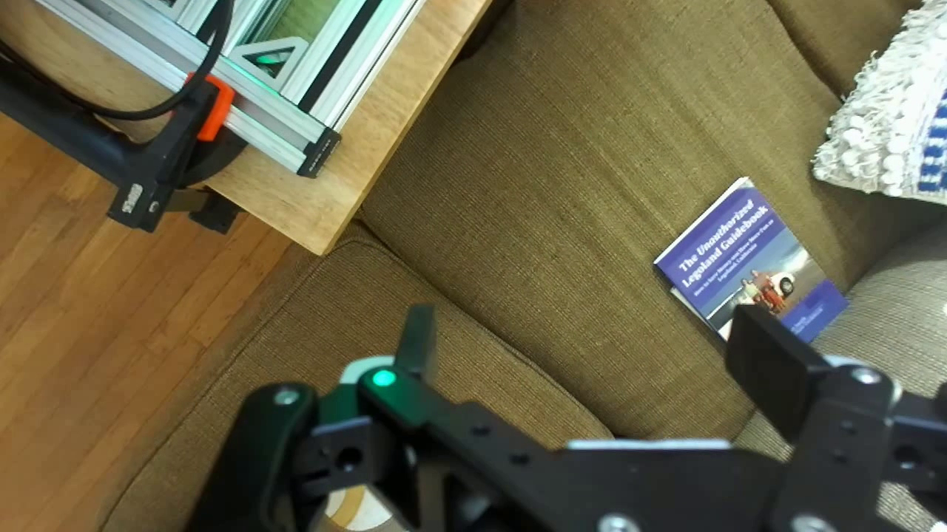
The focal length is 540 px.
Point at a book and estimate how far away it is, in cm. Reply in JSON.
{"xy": [737, 261], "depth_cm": 68.5}
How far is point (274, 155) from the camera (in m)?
0.350
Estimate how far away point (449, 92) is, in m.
0.627
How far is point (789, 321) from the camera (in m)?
0.704
